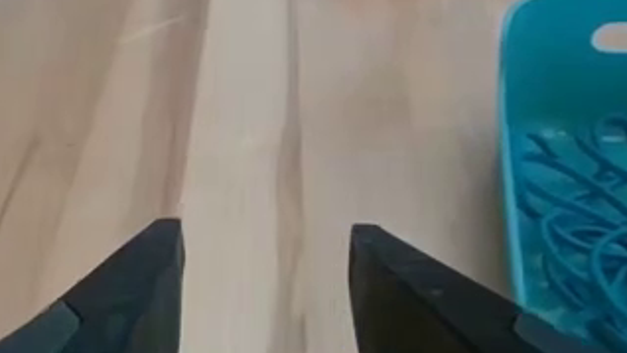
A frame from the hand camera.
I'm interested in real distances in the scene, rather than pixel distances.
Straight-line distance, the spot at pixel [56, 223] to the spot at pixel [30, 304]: 3.6 cm.
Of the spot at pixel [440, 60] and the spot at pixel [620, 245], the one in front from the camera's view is the spot at pixel [620, 245].
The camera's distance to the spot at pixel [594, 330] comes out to 20.5 cm.
